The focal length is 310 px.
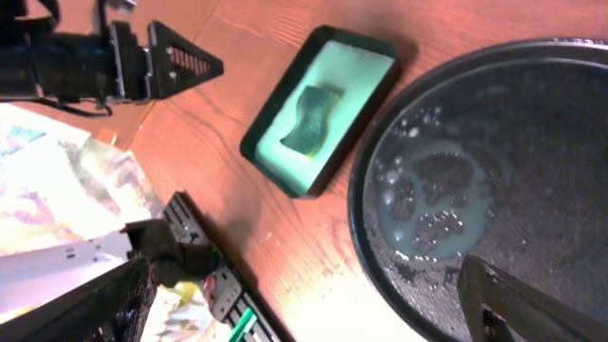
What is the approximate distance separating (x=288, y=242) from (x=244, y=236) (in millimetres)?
97

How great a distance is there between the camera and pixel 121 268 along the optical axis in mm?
81

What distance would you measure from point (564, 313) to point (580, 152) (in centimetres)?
33.7

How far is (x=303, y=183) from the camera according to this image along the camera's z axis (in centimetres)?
49.0

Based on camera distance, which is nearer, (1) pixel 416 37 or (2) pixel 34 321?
(2) pixel 34 321

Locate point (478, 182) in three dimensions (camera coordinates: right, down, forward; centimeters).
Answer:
(20.3, 1.5, 35.1)

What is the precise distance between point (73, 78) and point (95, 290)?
258 millimetres

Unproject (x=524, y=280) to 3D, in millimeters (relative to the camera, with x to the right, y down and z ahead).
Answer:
(222, 110, 303)

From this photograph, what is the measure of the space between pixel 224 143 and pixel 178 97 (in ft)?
0.922

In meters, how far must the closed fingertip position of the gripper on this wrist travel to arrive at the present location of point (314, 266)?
0.365

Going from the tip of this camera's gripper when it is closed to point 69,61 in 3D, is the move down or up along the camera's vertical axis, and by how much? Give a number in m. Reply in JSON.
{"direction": "up", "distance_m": 0.125}

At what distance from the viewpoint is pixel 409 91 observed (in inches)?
16.67

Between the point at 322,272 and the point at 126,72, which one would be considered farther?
the point at 322,272

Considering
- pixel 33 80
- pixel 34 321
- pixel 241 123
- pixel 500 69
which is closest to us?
pixel 34 321

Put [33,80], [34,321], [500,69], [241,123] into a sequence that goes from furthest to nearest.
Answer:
[241,123] → [500,69] → [33,80] → [34,321]

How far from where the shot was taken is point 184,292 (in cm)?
50.9

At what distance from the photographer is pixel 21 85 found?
0.242 m

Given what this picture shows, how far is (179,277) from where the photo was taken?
47.5 cm

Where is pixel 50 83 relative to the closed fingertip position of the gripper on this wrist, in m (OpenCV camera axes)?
(-0.204, -0.106, 0.155)

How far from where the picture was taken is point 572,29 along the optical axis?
1.141 ft

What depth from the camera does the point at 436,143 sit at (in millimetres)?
391

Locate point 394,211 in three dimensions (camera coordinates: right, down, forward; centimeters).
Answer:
(12.1, 5.4, 39.7)

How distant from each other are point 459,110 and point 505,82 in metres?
0.058

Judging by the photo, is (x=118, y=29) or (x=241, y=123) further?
(x=241, y=123)

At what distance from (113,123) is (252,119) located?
0.539 meters

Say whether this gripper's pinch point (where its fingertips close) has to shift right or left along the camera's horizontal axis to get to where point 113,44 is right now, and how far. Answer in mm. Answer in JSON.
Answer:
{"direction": "left", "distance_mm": 161}

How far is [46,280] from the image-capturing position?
0.350 meters
